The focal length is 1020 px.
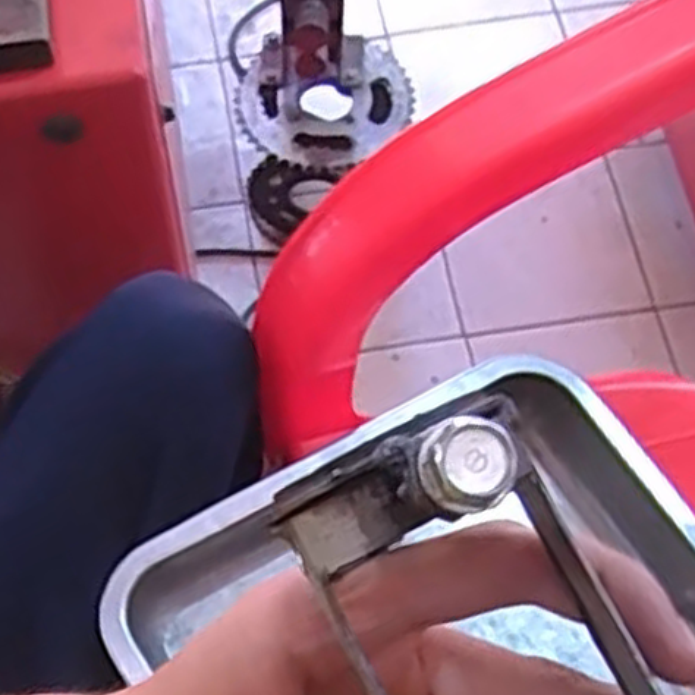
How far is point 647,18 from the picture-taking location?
482 mm

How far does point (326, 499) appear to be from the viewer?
6.95 inches

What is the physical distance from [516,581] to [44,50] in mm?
425

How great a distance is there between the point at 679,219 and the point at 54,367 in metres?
0.859

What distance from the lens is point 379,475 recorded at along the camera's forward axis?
0.565 ft

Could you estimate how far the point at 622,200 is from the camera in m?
1.180

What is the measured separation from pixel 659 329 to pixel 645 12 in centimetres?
66.4

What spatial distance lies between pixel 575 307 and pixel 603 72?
2.262 ft

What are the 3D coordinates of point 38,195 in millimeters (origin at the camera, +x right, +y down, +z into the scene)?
(-183, -90, 605)

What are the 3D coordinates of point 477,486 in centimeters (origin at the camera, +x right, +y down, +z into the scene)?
(1.9, 2.0, 15.0)

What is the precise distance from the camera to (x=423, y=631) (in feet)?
0.695

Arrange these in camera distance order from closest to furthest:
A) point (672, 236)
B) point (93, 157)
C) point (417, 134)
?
point (417, 134), point (93, 157), point (672, 236)

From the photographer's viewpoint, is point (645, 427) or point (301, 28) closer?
point (645, 427)

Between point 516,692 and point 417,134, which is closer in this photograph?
point 516,692

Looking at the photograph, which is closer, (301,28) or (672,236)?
(301,28)

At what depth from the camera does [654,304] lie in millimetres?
1137

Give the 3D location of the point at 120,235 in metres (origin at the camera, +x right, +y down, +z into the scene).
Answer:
(-0.150, -0.074, 0.678)

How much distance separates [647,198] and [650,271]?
85 mm

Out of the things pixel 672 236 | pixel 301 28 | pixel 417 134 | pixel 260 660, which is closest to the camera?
pixel 260 660

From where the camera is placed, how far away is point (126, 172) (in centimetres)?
61.5

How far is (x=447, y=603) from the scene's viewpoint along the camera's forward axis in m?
0.206

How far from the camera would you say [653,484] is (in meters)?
0.561

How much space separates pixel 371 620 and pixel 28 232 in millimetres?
496
